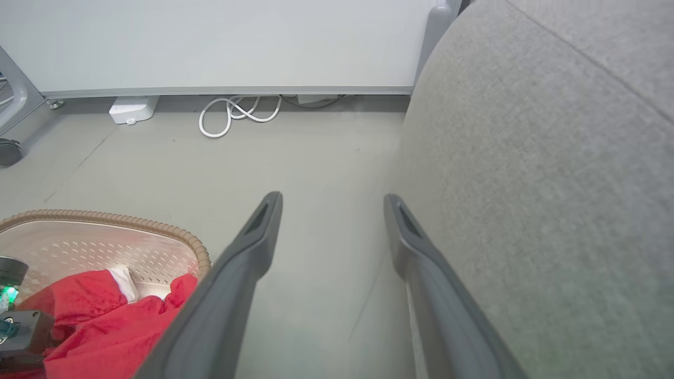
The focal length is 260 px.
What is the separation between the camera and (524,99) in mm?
123

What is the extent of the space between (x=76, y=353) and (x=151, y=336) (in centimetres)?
5.8

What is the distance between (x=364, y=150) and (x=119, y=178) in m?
0.516

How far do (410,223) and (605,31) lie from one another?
13.1 cm

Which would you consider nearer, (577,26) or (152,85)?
(577,26)

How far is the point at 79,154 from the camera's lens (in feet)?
1.874

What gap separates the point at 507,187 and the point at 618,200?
4.2cm

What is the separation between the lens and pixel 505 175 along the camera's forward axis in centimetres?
12.0

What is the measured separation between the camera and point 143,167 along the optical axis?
0.541m

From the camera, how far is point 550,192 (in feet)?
0.320

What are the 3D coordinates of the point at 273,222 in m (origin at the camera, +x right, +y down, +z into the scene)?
(-0.022, 0.012, 0.090)

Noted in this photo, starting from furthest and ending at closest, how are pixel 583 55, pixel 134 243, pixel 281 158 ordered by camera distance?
pixel 281 158 > pixel 134 243 > pixel 583 55

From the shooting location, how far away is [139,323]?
23.5 centimetres

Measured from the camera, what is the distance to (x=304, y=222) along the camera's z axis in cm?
45.1

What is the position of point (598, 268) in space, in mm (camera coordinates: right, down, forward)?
(83, 25, 76)

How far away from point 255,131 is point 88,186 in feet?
1.172

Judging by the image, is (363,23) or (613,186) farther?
(363,23)

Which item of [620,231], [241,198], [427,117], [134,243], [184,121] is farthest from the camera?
[184,121]

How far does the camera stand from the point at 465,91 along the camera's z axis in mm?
169

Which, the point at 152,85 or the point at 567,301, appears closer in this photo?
the point at 567,301

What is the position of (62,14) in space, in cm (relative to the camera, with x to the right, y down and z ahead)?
(-54.4, -34.6, 47.3)

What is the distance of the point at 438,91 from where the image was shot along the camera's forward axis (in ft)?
0.684

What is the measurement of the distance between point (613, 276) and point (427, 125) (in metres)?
0.171
